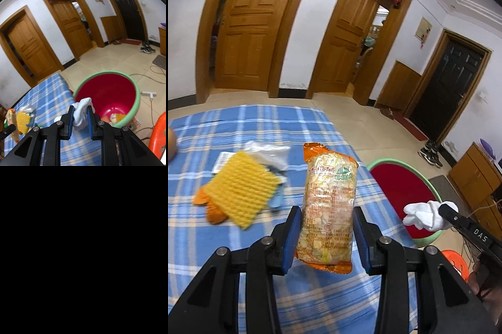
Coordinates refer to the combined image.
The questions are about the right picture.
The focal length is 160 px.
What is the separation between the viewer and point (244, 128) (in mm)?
293

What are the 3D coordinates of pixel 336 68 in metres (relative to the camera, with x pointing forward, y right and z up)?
(1.983, 0.030, 1.438)

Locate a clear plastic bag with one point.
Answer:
(269,152)

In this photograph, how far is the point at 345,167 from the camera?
124 millimetres

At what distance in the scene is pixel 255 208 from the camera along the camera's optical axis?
0.587 feet

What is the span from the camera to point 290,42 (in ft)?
3.920

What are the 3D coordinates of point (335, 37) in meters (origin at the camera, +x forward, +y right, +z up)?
(1.528, 0.029, 1.666)

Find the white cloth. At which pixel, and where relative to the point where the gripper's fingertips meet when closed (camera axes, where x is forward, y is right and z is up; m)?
[423,214], offset (0.063, 0.131, -0.030)

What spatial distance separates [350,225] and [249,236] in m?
0.135

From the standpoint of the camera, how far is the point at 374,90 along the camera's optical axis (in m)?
2.169

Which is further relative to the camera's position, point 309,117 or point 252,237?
point 309,117

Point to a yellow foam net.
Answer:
(242,187)

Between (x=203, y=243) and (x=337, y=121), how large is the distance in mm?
1633

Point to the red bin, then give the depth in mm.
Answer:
[397, 185], 457 mm

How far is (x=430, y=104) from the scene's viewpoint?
2.269 metres

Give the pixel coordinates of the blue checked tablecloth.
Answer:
(176, 231)

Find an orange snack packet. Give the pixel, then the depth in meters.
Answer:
[329, 206], 0.109 meters

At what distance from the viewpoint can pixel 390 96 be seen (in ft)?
7.606

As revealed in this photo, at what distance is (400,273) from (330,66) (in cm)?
234.9

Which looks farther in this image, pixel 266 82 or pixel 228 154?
pixel 266 82

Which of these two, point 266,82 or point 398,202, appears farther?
point 266,82

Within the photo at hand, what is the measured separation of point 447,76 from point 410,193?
2721 millimetres

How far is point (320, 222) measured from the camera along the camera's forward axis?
10.5cm
